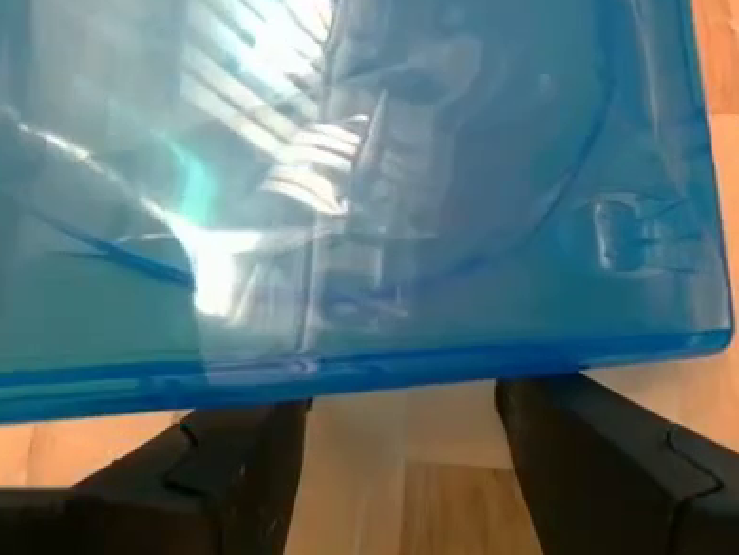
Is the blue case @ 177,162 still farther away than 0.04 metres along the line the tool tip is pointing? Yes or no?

No.

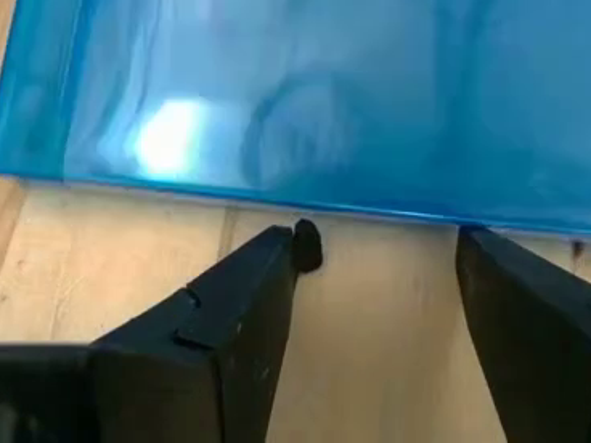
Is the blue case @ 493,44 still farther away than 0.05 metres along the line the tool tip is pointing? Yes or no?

No.

